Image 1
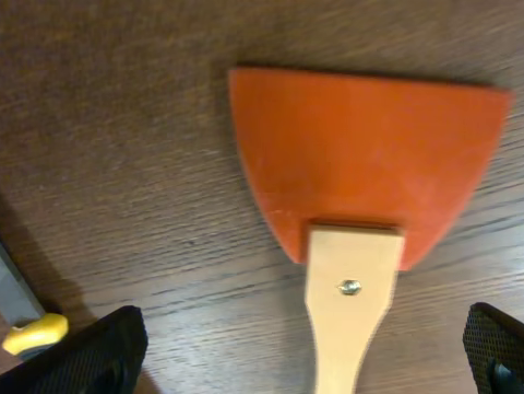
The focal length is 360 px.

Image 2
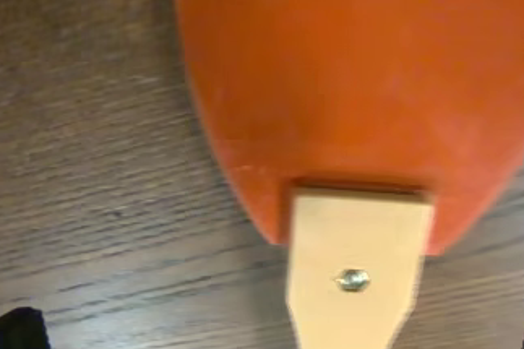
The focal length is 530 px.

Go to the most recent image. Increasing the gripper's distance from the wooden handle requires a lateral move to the left.
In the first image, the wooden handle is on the right.
